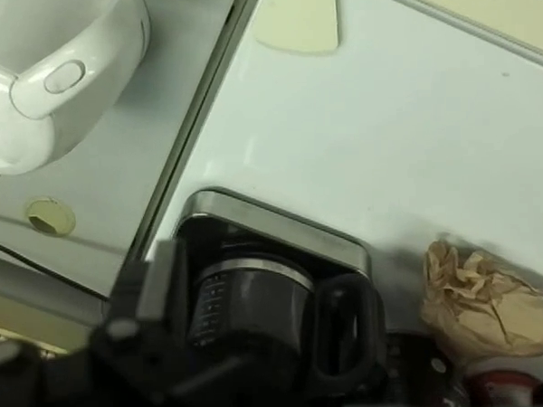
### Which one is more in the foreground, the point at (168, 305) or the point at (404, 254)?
point at (168, 305)

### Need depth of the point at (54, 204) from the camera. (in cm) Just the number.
90.3

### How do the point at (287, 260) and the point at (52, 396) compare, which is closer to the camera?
point at (52, 396)

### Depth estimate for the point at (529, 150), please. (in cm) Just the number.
60.9

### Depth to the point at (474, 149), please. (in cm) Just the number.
61.5

